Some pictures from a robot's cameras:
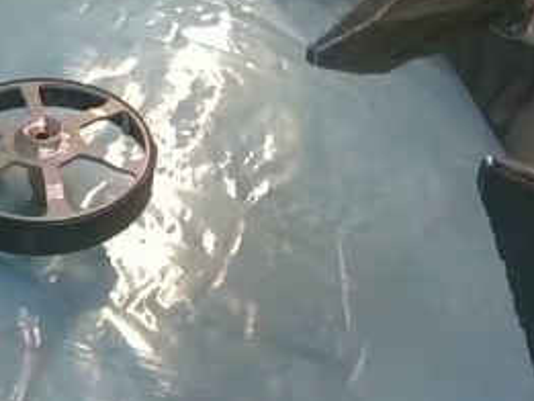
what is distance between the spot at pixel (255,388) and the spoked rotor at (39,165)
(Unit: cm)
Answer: about 10.2 centimeters
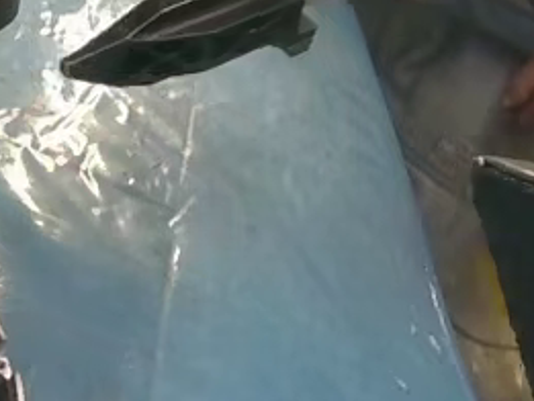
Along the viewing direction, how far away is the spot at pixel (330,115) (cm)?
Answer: about 43.2 centimeters
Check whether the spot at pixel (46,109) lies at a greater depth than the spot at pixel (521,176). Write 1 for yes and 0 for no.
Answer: 1
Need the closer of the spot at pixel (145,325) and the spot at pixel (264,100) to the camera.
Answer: the spot at pixel (145,325)
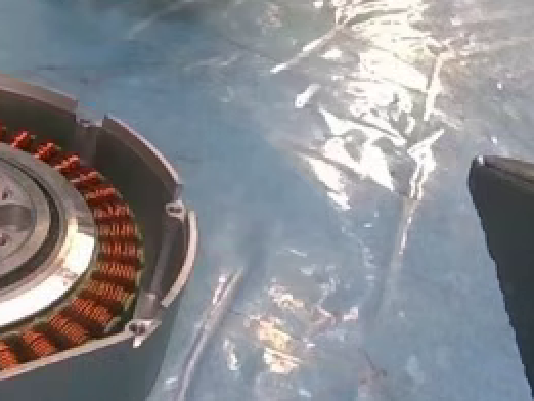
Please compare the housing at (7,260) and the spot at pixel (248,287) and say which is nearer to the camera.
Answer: the housing at (7,260)
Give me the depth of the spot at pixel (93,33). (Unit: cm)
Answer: about 27.5 centimeters
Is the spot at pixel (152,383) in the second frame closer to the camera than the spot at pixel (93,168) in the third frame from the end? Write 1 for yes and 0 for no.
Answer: 1
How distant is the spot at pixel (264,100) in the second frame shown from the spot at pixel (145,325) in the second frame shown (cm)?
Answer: about 19.3 centimeters
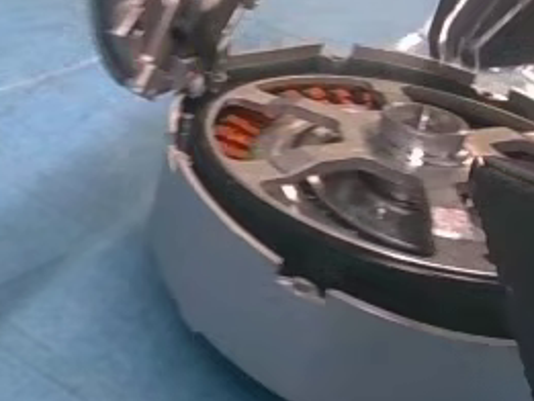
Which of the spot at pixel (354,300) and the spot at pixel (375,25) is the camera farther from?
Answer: the spot at pixel (375,25)
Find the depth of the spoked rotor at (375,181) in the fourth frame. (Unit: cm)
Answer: about 13.7 centimeters
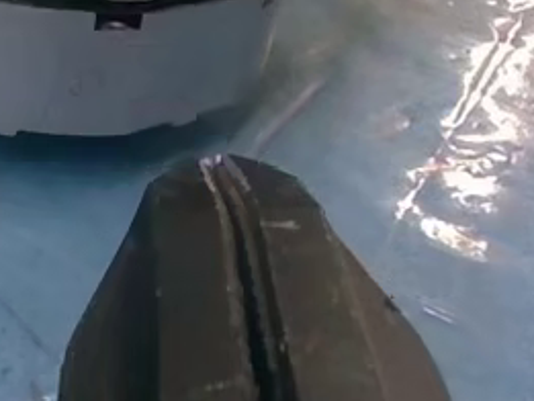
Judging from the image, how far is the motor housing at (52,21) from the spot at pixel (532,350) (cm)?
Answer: about 8.8 centimeters
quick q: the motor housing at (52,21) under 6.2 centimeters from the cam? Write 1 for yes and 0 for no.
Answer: 0
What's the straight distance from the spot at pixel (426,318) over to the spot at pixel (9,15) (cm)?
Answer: about 8.0 centimeters
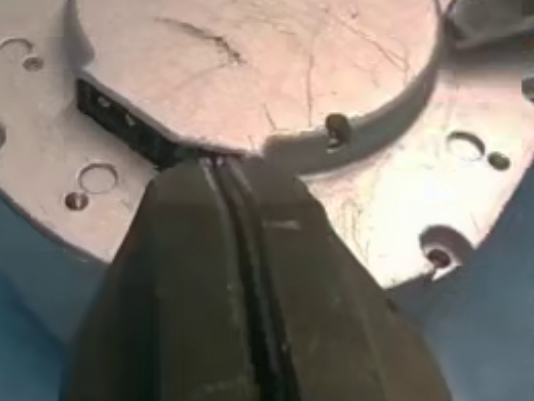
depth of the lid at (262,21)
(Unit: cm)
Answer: about 12.2 centimeters
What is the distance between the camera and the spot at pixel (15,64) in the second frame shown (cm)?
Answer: about 31.5 centimeters
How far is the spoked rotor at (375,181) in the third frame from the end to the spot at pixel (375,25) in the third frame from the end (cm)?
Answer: about 15.7 centimeters
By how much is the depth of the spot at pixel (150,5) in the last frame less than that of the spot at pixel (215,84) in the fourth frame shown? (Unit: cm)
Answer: 3.4 centimeters
